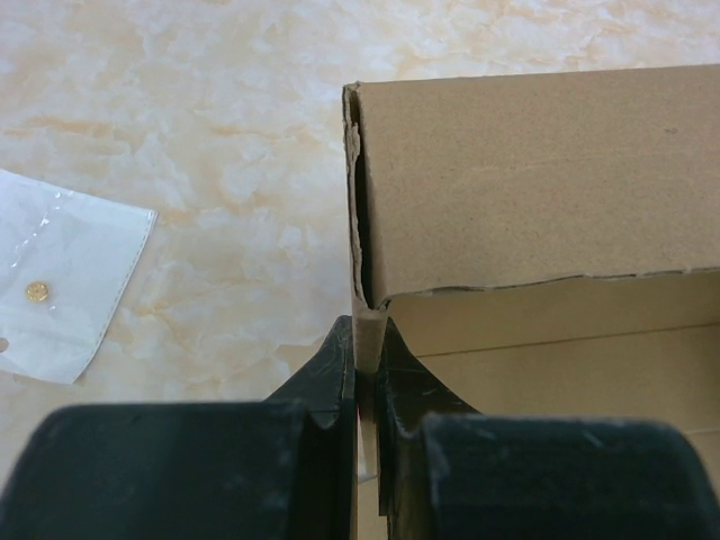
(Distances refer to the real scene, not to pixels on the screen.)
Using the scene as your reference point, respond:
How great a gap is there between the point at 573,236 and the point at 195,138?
0.896 ft

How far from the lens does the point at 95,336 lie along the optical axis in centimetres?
23.7

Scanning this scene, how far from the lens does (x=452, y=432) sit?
3.3 centimetres

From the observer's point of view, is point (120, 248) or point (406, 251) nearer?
point (406, 251)

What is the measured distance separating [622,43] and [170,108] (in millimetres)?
392

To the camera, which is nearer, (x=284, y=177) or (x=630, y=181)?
(x=630, y=181)

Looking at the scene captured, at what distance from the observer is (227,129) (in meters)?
0.300

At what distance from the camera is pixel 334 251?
0.277 metres

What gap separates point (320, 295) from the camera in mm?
265

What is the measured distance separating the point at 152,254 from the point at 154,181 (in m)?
0.051

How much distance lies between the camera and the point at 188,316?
24.9cm

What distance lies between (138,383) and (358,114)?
20.1 cm

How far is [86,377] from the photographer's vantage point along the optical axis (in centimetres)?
23.0

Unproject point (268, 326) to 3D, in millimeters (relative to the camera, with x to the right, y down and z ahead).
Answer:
(-56, 32, 254)

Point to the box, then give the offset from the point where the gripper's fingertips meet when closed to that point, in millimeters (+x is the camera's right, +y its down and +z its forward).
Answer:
(528,192), offset (32, -35, -60)

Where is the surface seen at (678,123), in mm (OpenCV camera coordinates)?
(73, -34, 101)

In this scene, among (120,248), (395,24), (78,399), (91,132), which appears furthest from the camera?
(395,24)

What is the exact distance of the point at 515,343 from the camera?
0.236m
